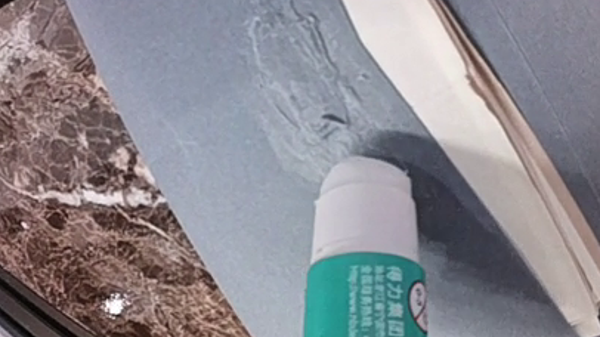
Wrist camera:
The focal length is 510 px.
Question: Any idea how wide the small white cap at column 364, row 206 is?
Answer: approx. 1.8 centimetres

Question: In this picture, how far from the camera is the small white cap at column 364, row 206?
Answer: approx. 9.0 centimetres

